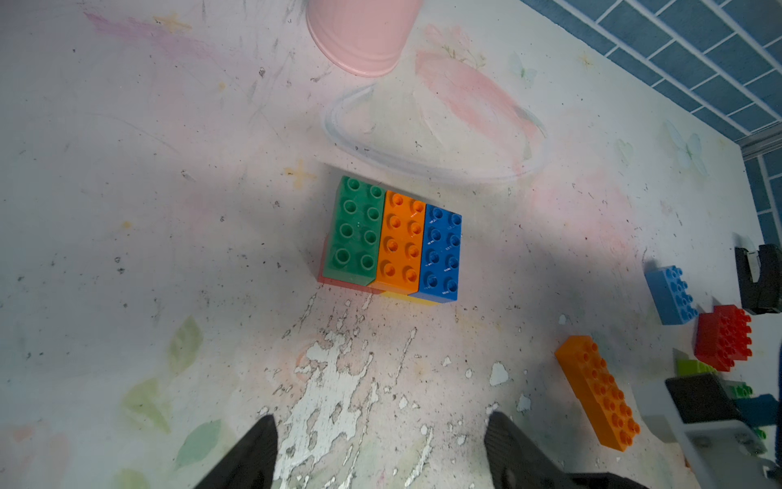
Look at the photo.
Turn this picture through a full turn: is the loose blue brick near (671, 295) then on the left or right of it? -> Right.
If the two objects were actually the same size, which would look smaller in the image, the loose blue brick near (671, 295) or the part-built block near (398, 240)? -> The loose blue brick.
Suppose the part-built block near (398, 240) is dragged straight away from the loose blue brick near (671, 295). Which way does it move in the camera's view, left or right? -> Left.
